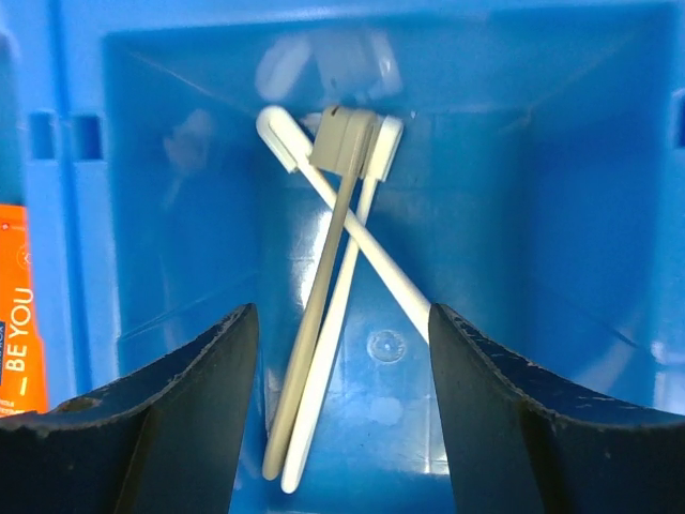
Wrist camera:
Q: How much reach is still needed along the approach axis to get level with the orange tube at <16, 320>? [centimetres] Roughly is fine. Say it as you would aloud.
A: four centimetres
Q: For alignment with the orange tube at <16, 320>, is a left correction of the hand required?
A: yes
